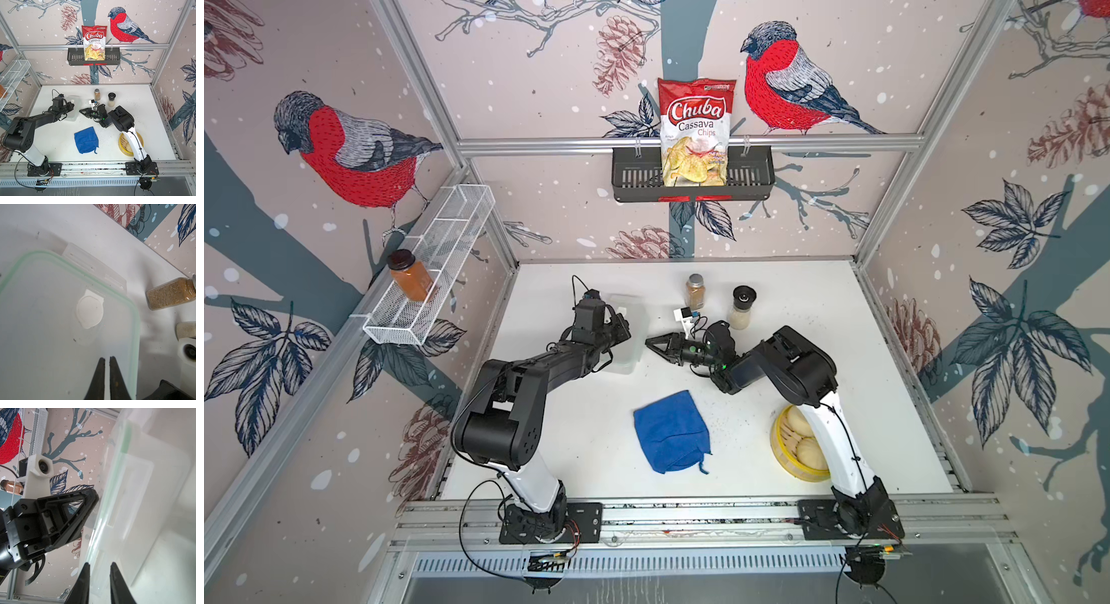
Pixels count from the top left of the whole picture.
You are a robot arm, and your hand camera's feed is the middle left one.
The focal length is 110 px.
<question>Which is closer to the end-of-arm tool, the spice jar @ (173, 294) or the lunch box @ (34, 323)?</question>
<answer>lunch box</answer>
